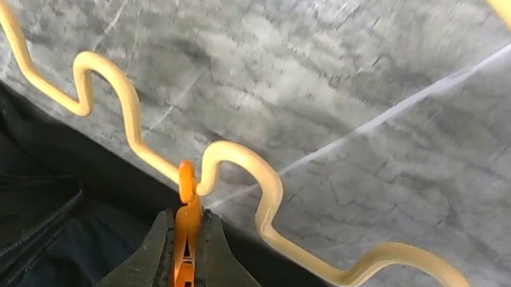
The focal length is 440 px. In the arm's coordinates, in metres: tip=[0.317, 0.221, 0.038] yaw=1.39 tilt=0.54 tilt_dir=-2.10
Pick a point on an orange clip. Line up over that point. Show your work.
Orange clip: at (188, 219)
Going straight down, the gripper lands at: (218, 186)
Error right in the picture ≈ 0.007 m (as if seen from straight overhead; perspective puts the point's pixel left of the landing spot)
Error up in the picture ≈ 0.013 m (as if seen from straight overhead; perspective puts the point's pixel below the landing spot)
Picture right, in the arm's axes = (cos(yaw), sin(yaw)) = (cos(1.39), sin(1.39)) = (0.180, 0.984)
Picture up, in the arm's axes = (-sin(yaw), cos(yaw)) = (-0.984, 0.180)
Move = error right × picture right + error up × picture up = 0.007 × (0.180, 0.984) + 0.013 × (-0.984, 0.180) = (-0.012, 0.009) m
Target = tip + move = (0.317, 0.221) + (-0.012, 0.009) = (0.305, 0.230) m
Length of the move = √((-0.012)² + 0.009²) = 0.015 m
Lined up to begin with (within 0.02 m)? 0.015 < 0.02, so yes
